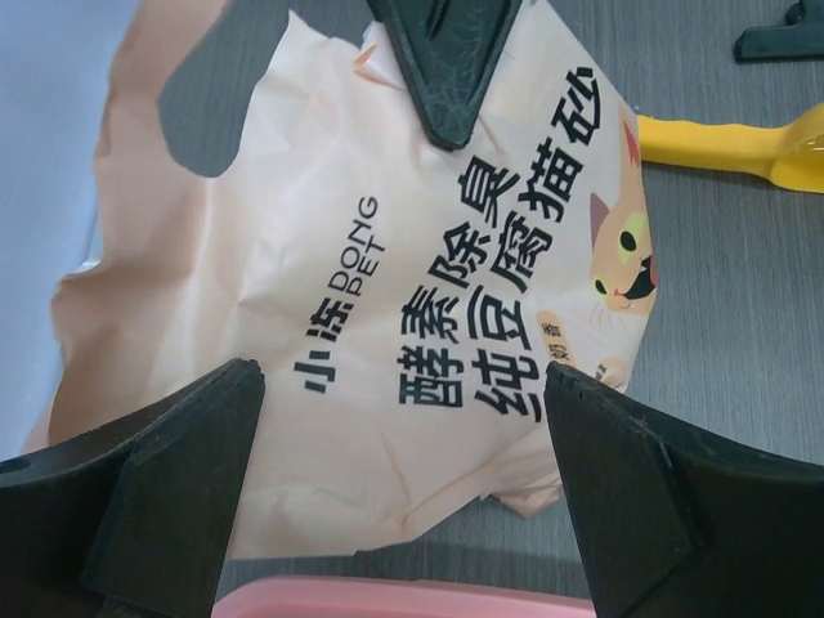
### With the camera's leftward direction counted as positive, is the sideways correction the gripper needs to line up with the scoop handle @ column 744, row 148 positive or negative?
negative

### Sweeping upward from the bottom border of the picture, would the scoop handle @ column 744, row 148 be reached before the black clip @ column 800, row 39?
yes

